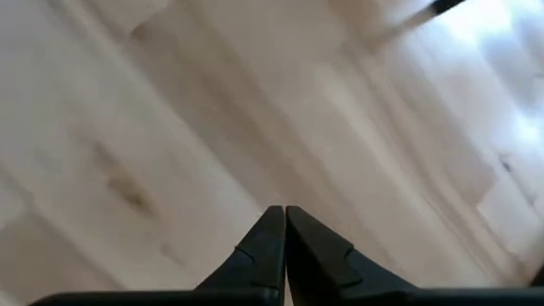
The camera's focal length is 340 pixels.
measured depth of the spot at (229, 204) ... 0.21m.
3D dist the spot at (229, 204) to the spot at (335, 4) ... 0.16m.
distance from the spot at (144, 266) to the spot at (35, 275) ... 0.06m.
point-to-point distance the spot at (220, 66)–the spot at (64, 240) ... 0.14m.
